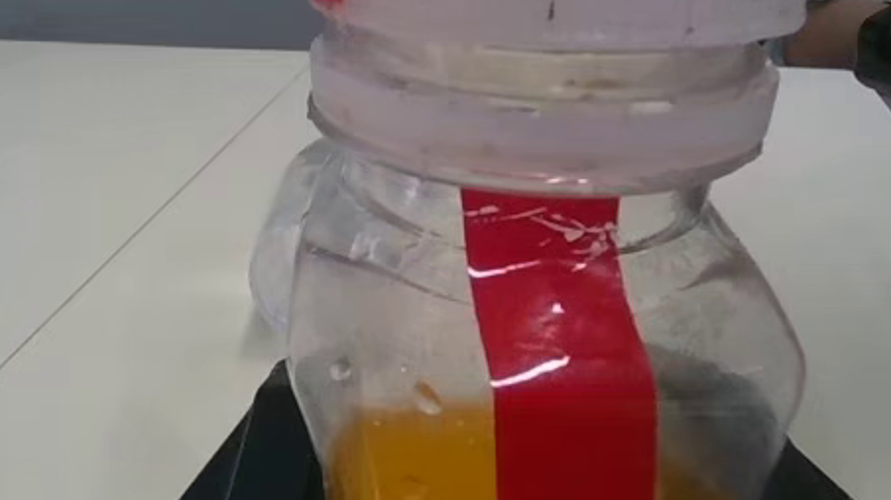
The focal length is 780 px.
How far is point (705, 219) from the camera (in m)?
0.07
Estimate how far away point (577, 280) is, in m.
0.06
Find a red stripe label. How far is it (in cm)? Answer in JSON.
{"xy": [567, 363], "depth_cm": 5.8}
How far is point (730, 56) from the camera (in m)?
0.06
